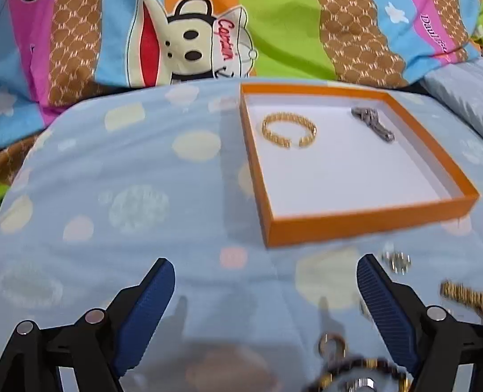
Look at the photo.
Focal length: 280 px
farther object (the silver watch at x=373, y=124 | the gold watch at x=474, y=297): the silver watch
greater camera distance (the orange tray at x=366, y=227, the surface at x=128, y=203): the surface at x=128, y=203
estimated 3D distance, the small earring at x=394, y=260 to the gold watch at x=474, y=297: 82 millimeters
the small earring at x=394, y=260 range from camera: 178 millimeters
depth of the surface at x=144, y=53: 377 millimeters
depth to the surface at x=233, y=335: 149 millimeters
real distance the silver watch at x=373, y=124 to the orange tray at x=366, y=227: 174 millimeters
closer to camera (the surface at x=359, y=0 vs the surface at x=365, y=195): the surface at x=365, y=195
